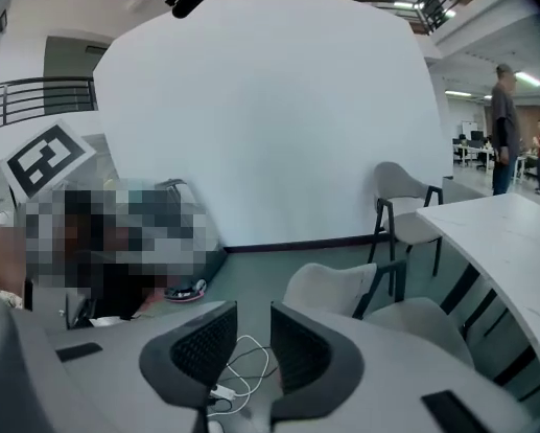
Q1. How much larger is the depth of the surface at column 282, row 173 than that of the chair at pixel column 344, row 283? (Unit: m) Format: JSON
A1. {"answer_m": 1.00}

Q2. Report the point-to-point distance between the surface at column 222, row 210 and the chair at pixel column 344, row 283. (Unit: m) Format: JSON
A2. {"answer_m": 1.50}

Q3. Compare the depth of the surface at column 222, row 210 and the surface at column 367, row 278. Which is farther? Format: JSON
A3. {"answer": "surface at column 222, row 210"}

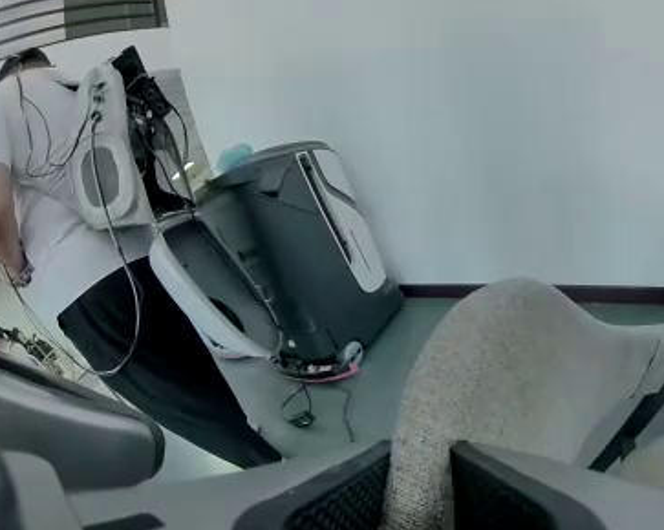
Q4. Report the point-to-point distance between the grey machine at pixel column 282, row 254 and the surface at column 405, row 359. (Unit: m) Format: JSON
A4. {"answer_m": 0.74}

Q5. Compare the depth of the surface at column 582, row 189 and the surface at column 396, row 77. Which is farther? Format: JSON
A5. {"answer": "surface at column 396, row 77"}

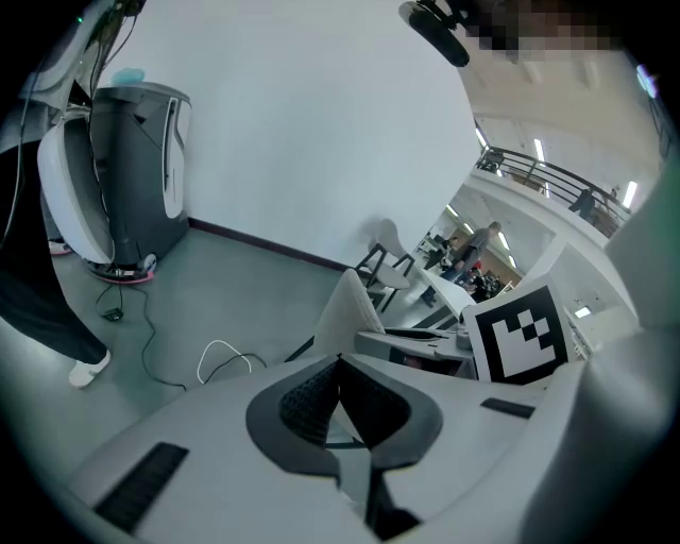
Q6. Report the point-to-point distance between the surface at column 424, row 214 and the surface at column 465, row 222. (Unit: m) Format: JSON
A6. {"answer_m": 4.81}

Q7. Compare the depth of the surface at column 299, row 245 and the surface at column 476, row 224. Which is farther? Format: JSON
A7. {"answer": "surface at column 476, row 224"}

